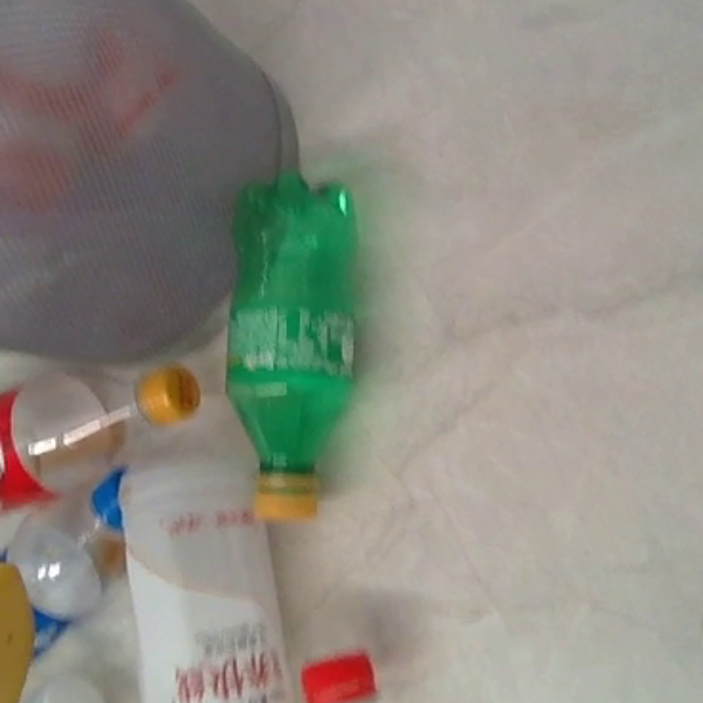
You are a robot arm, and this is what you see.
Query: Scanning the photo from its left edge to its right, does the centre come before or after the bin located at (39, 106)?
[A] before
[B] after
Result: B
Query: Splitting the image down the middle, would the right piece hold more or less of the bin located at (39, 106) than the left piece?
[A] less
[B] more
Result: A
